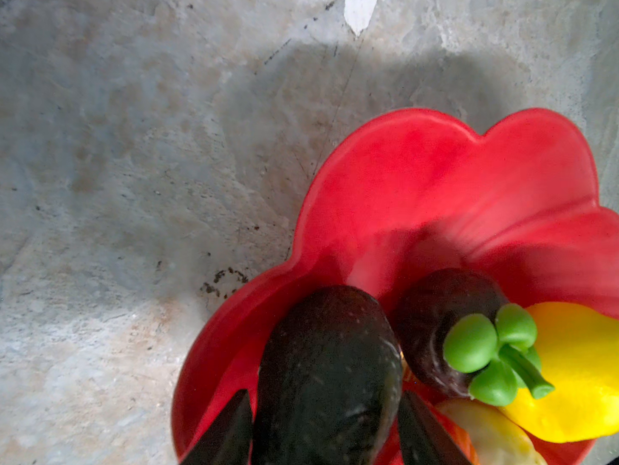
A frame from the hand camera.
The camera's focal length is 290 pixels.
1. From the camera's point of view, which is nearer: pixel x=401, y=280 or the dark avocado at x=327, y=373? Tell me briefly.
Pretty sure it's the dark avocado at x=327, y=373.
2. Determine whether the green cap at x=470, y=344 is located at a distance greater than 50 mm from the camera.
yes
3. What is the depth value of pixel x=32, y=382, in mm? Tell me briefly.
About 121 mm.
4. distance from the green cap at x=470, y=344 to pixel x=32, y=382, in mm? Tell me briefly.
182 mm
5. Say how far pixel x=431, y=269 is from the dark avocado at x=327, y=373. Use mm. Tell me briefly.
About 110 mm apart.
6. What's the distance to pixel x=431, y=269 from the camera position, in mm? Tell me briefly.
Somewhere near 174 mm.
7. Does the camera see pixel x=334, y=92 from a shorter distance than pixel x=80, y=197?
no
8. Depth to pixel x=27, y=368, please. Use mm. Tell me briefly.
120 mm.
